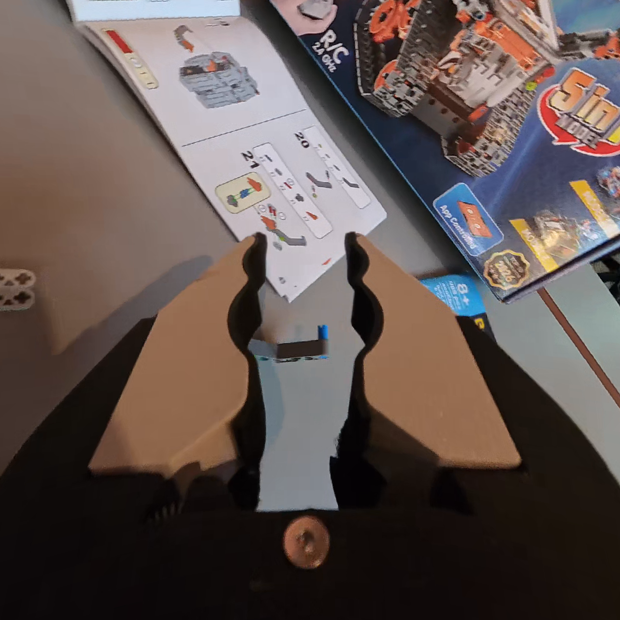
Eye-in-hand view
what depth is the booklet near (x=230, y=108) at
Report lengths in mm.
229
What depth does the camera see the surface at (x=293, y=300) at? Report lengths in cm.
21.9
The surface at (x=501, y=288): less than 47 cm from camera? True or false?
True
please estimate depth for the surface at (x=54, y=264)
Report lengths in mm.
157
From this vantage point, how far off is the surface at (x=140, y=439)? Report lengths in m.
0.070
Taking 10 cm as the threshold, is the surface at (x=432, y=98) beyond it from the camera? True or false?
True
